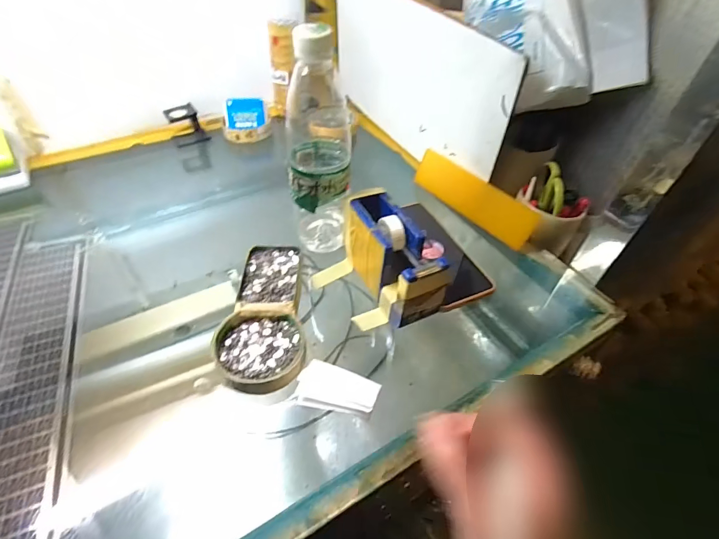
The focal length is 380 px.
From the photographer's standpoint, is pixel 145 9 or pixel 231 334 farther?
pixel 145 9

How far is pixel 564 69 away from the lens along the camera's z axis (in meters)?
0.402

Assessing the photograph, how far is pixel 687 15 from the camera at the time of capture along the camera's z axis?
1.141 feet

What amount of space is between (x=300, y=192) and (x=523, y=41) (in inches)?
12.12

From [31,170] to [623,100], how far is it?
2.558 feet

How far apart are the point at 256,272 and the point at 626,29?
0.454 meters

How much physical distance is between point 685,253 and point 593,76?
22.4cm

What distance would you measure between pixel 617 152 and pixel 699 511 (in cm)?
159.8

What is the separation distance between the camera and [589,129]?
468 millimetres

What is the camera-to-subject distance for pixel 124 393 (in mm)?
463

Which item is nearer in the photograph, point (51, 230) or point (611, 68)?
point (611, 68)

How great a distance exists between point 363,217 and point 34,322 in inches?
13.36

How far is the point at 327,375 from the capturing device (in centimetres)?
33.2

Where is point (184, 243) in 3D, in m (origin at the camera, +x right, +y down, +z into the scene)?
(-0.396, -0.058, 0.858)

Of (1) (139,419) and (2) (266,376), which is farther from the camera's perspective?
(1) (139,419)

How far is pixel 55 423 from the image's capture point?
0.307 metres

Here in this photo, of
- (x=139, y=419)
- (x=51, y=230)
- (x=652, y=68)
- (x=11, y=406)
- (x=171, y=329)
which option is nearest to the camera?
(x=11, y=406)

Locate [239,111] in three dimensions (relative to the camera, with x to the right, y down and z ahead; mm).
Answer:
(-198, -261, 623)

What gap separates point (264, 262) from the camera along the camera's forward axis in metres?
0.425

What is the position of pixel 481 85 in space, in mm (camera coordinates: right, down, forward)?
(142, -213, 438)

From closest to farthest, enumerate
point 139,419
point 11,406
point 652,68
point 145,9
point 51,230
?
point 11,406 < point 652,68 < point 139,419 < point 51,230 < point 145,9

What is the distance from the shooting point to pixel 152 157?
26.17 inches

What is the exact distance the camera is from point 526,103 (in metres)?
0.439
